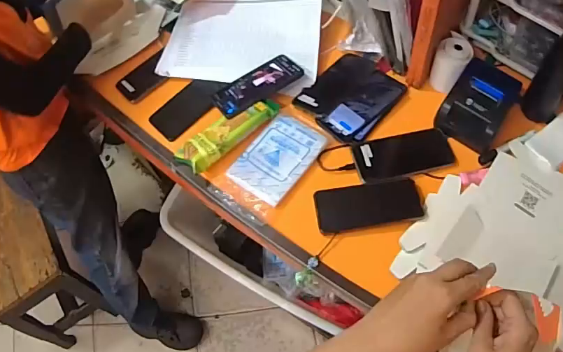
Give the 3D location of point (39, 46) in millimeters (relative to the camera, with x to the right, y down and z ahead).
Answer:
(-487, -237, 723)

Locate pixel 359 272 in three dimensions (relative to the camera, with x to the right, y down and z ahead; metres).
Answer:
(0.107, 0.138, 0.593)

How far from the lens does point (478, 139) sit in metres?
0.682

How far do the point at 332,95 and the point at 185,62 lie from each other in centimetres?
29.6

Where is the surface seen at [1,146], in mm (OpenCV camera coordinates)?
(-537, -42, 690)

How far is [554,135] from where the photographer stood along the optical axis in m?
0.672

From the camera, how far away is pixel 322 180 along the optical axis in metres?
0.674

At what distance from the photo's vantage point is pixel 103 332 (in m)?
1.399

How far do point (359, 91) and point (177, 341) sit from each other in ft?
3.275

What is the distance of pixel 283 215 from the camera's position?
64.6 centimetres

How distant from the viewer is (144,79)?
81.4 cm

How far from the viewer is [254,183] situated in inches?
26.52

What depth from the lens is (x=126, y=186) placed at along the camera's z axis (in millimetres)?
1603

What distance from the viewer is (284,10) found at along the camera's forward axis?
2.632ft

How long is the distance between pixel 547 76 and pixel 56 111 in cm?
91.7
